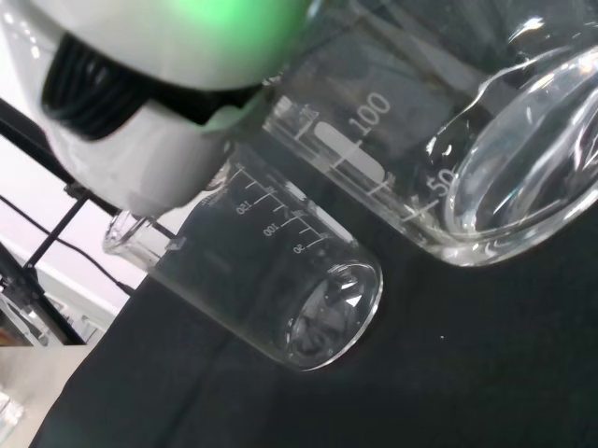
depth reading for the spot at (12, 268) - 61.2 centimeters
depth reading for the spot at (358, 252) - 24.3 centimeters
depth reading for the spot at (49, 192) - 169.0 centimeters
depth reading for the spot at (5, 116) - 72.5 centimeters
depth reading for the spot at (561, 274) - 17.3 centimeters
depth reading for the spot at (251, 173) - 20.5 centimeters
the spot at (177, 310) depth - 40.4 centimeters
distance from the spot at (177, 310) to the spot at (561, 274) - 28.8 centimeters
